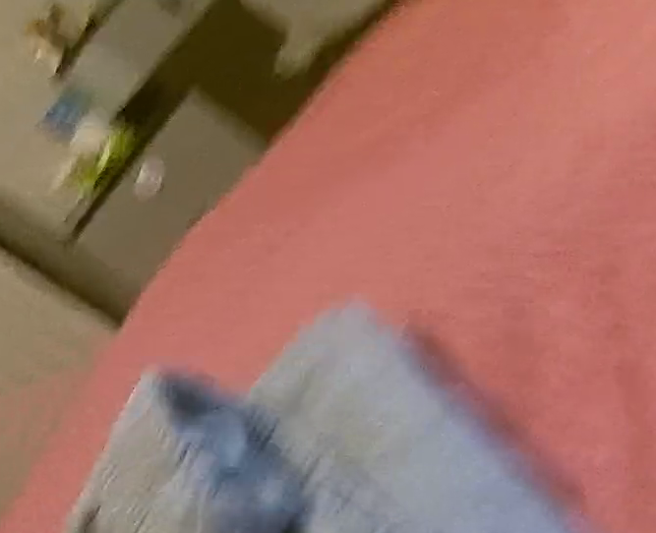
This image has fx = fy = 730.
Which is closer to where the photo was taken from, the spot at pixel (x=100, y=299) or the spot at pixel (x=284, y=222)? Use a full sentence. Comparing the spot at pixel (x=100, y=299) with the spot at pixel (x=284, y=222), the nearer to the camera is the spot at pixel (x=284, y=222).
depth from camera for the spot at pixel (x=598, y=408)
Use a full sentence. The distance from the camera to the spot at pixel (x=598, y=408) is 0.21 meters.
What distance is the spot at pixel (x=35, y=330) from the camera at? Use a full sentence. From where the picture was taken, the spot at pixel (x=35, y=330) is about 1.94 meters away.
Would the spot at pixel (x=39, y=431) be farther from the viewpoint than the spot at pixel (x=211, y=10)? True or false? true
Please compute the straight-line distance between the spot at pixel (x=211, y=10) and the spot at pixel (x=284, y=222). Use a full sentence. The Euclidean distance from the spot at pixel (x=211, y=10) to the spot at pixel (x=284, y=222) measures 1.20 meters.
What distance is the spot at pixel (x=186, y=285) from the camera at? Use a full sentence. The spot at pixel (x=186, y=285) has a depth from the camera of 0.61 meters.
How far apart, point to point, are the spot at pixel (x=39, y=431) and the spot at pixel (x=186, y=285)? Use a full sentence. The segment joining the spot at pixel (x=39, y=431) and the spot at pixel (x=186, y=285) has a length of 1.62 meters.
